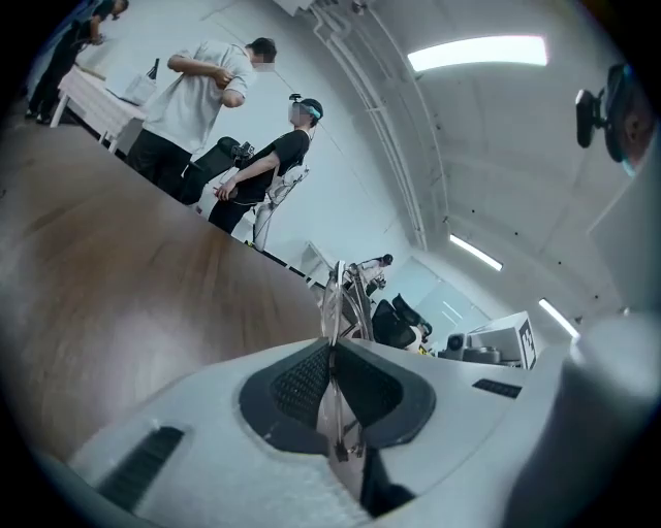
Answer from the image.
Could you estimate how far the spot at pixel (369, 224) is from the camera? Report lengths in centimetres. 318.4 cm.
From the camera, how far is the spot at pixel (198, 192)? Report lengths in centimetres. 108.5 cm.
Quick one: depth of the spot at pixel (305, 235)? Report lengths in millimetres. 2621 mm.
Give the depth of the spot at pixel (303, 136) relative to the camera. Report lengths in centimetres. 87.9 cm.
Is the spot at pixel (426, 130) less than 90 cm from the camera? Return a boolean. False
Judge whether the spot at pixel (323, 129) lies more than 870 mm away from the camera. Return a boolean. True
